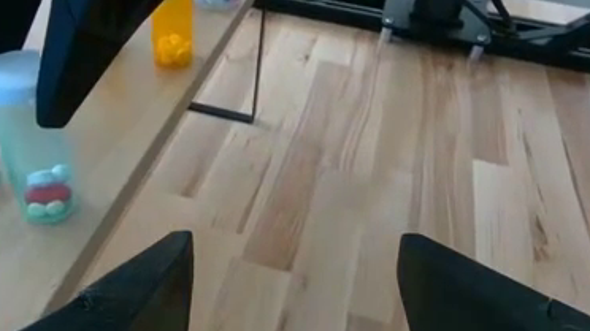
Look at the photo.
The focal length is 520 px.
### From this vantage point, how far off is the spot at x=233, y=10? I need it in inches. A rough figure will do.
13 inches.

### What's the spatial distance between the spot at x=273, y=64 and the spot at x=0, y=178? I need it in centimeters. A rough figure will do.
39 centimeters.

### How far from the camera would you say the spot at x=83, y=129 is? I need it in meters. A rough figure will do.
0.24 meters.

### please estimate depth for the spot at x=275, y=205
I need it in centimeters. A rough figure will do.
41 centimeters.

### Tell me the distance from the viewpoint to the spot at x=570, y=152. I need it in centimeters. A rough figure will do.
51 centimeters.

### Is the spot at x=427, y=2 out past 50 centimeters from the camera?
Yes.

